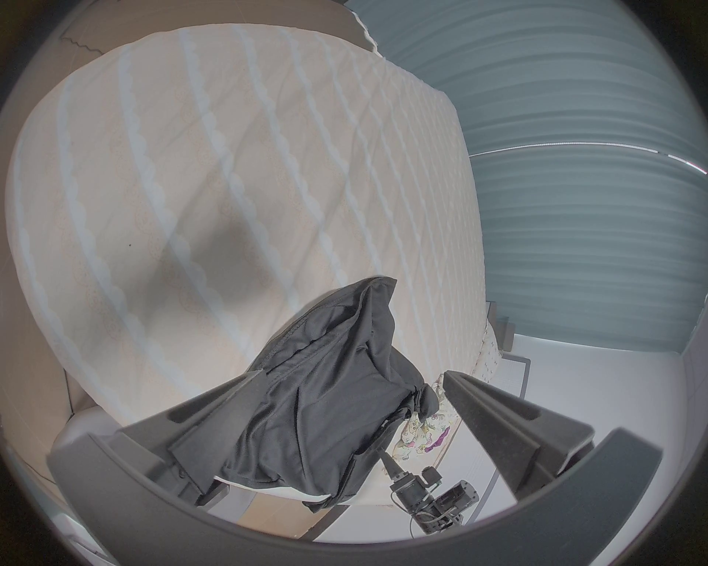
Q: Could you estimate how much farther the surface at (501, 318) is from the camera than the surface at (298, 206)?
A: 144.5 cm
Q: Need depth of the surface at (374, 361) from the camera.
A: 32.8 cm
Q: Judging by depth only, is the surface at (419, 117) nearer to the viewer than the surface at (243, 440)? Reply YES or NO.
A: NO
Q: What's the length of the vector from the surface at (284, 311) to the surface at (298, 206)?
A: 12.6 cm
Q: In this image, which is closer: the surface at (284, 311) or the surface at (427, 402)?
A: the surface at (284, 311)
